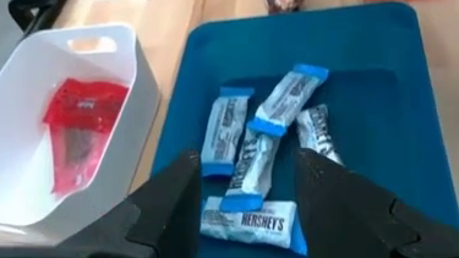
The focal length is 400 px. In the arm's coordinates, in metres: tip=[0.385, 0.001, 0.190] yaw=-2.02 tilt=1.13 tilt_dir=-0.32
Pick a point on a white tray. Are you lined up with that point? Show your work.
White tray: pixel (3, 133)
Where the gripper would land, going straight down: below the image
Gap right in the image ≈ -0.257 m
Gap up in the image ≈ 0.171 m
Image right, in the arm's axes = (cos(yaw), sin(yaw)) = (cos(-2.02), sin(-2.02)) = (-0.434, -0.901)
Image up, in the arm's axes = (-sin(yaw), cos(yaw)) = (0.901, -0.434)
Move = gap right * image right + gap up * image up = -0.257 * (-0.434, -0.901) + 0.171 * (0.901, -0.434) = (0.266, 0.157) m
Target = tip + move = (0.385, 0.001) + (0.266, 0.157) = (0.651, 0.158) m
Distance to move = sqrt(0.266^2 + 0.157^2) = 0.309 m
Lined up (within 0.02 m)? 0.309 >= 0.02, so no
